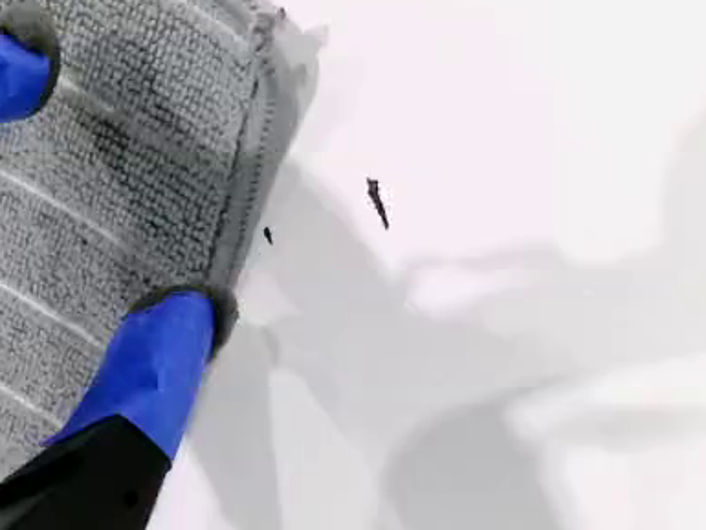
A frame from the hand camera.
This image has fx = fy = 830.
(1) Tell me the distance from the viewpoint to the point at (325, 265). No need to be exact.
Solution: The depth is 15 cm.
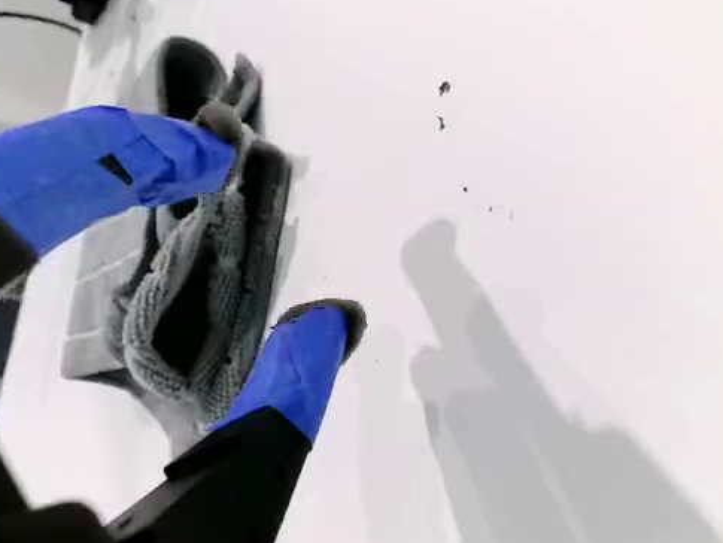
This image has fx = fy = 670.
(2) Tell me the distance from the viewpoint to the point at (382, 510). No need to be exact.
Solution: The depth is 15 cm.
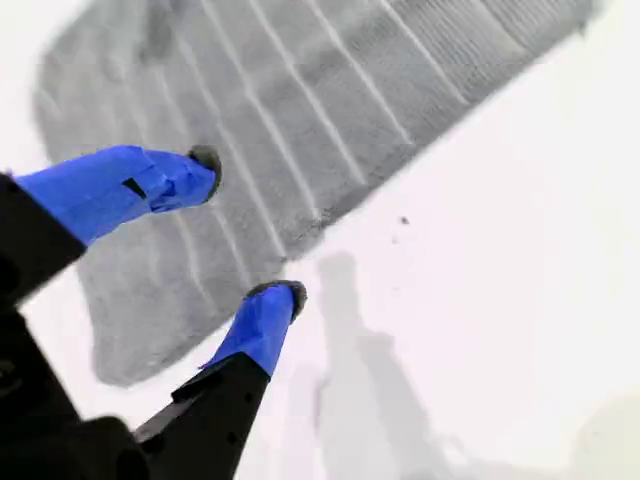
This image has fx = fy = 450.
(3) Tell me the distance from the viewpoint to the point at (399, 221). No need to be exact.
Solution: The depth is 18 cm.
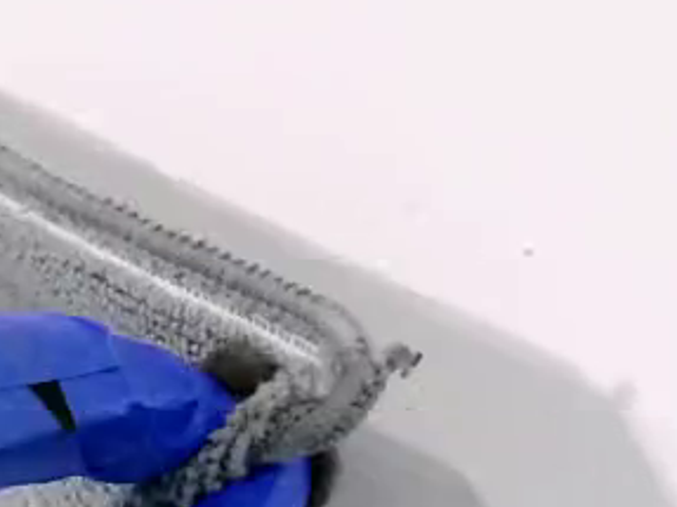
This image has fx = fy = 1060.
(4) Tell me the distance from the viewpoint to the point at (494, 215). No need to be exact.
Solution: The depth is 15 cm.
